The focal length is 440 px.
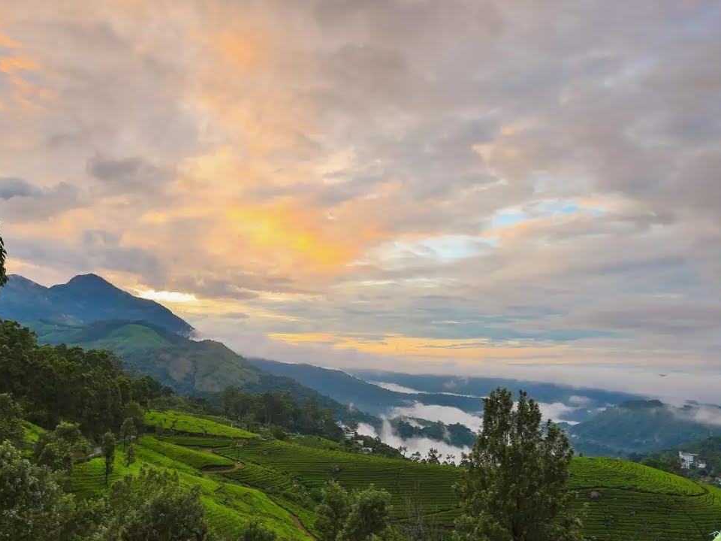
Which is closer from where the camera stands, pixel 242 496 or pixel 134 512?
pixel 134 512

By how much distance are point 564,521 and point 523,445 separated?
359cm

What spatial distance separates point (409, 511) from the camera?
3132 inches

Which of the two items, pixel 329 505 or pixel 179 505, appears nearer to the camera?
pixel 179 505

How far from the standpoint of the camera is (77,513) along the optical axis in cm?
3442

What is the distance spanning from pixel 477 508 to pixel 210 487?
211 ft

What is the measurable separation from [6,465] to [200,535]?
41.0 ft

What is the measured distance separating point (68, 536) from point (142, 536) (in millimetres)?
12264

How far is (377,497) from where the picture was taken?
3910 centimetres

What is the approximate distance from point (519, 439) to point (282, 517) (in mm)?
68635

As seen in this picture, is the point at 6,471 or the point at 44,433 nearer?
the point at 6,471

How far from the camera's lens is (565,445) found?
21519mm

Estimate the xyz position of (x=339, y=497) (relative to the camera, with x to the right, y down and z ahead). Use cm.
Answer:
(-223, 2331, 4577)

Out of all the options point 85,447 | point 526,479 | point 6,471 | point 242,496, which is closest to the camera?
point 526,479

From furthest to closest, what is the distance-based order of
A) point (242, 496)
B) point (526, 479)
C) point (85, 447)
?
point (242, 496) > point (85, 447) > point (526, 479)

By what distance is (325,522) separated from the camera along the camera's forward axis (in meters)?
44.5

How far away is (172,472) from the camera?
231ft

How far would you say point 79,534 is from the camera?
35.5 m

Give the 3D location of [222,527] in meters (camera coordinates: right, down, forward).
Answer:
(-17.06, 31.57, 53.84)

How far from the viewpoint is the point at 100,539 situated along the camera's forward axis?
26.7 metres

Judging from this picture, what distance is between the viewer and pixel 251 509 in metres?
69.5

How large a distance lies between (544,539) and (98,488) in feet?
183

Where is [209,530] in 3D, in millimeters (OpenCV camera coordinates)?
(-11291, 19261, 32403)
